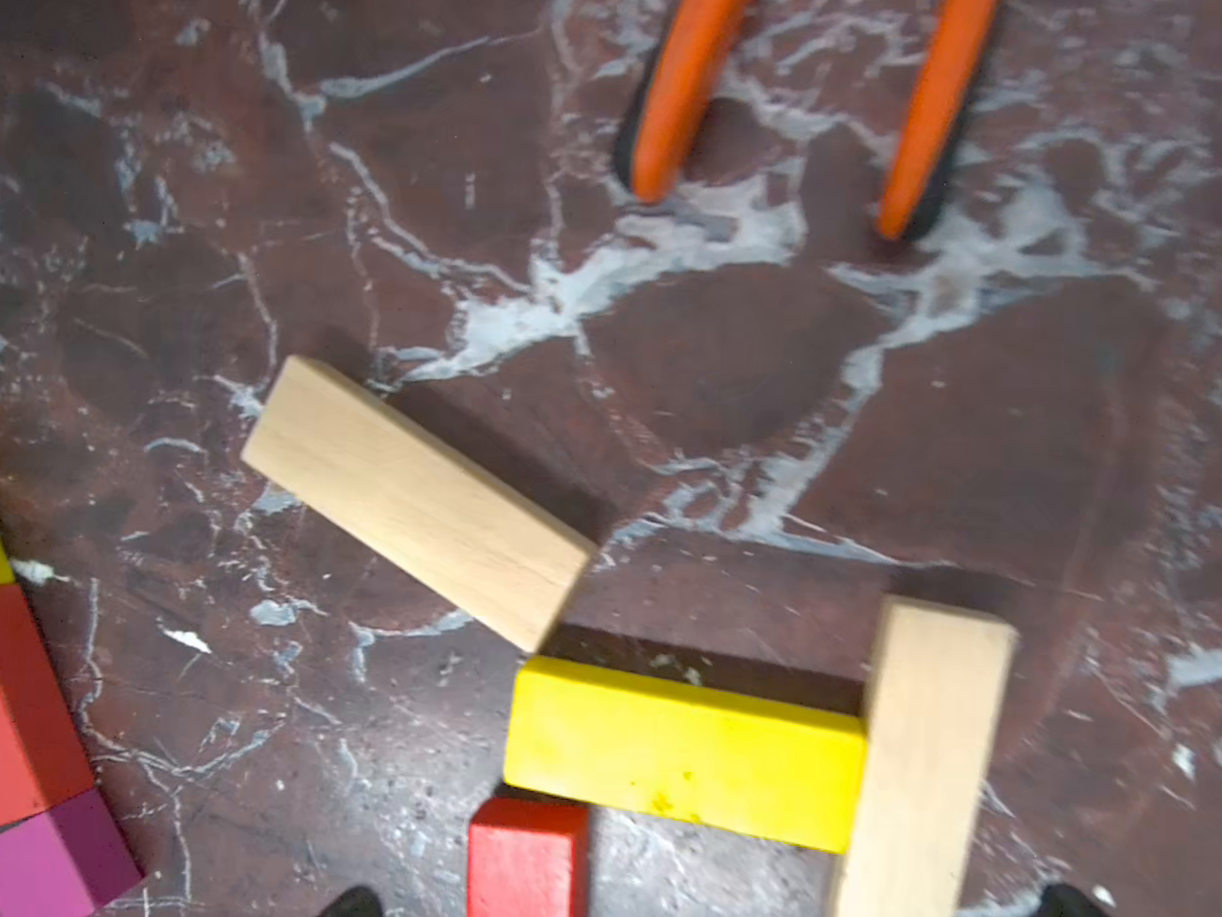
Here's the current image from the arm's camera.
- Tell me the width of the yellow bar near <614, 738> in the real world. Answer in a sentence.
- The breadth of the yellow bar near <614, 738> is about 0.032 metres.
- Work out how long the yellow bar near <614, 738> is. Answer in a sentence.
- End to end, the yellow bar near <614, 738> spans about 0.090 metres.
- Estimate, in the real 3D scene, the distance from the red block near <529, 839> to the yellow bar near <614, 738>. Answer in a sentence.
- The vector from the red block near <529, 839> to the yellow bar near <614, 738> has a length of 0.035 metres.
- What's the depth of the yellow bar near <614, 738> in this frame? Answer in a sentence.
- Seen from the camera, the yellow bar near <614, 738> lies at a depth of 0.169 metres.
